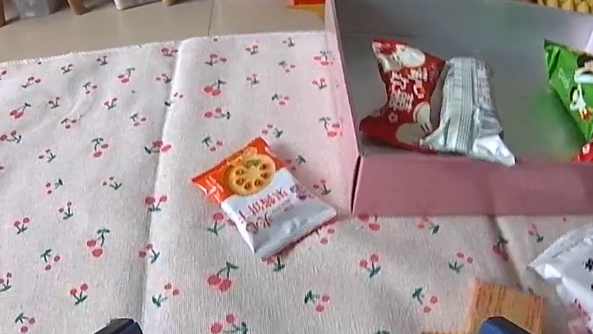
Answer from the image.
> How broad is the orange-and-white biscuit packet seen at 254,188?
My estimate is 4.3 centimeters.
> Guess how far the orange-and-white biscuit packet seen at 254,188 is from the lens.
The orange-and-white biscuit packet seen at 254,188 sits about 28.3 centimeters away.
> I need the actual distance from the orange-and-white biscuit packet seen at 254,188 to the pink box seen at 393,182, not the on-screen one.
7.6 centimeters or so.
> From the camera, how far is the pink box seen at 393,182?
Its depth is about 26.4 centimeters.
